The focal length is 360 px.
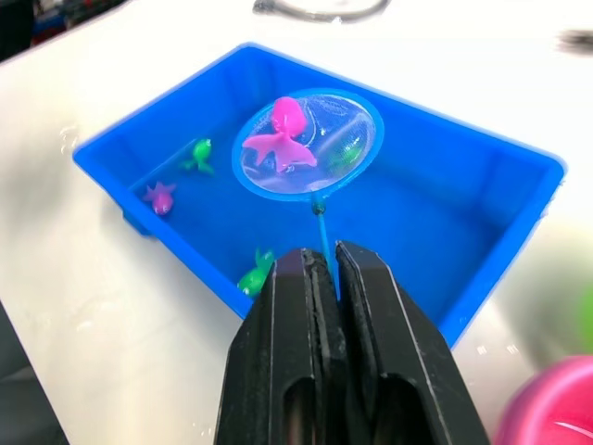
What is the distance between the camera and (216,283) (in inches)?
8.33

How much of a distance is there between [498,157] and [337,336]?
22.6cm

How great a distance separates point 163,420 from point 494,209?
10.79 inches

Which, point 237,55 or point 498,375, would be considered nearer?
point 498,375

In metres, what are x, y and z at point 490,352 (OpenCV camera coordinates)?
(0.125, 0.085, 0.231)

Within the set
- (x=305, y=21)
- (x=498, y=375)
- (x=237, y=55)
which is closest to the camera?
(x=498, y=375)

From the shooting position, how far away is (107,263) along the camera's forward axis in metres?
0.325

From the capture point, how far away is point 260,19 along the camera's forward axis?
0.590 m

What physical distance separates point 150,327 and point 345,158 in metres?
0.206

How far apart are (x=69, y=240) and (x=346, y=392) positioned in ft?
1.211

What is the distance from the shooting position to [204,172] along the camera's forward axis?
346 mm

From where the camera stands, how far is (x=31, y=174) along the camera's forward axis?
1.406 feet

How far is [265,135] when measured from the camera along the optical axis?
201 millimetres

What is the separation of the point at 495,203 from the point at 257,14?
0.516 meters

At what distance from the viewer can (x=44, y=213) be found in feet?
1.251

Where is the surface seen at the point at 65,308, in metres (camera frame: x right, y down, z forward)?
(-0.198, 0.075, 0.307)

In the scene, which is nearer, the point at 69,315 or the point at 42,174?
the point at 69,315

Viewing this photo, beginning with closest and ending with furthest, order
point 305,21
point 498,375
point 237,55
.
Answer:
point 498,375
point 237,55
point 305,21

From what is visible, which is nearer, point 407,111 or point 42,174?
point 407,111

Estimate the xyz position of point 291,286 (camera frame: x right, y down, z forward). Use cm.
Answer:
(-0.1, 1.3, 7.1)

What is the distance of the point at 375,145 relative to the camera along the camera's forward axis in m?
0.179

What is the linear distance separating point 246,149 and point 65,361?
227mm

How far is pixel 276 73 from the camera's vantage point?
0.353 m
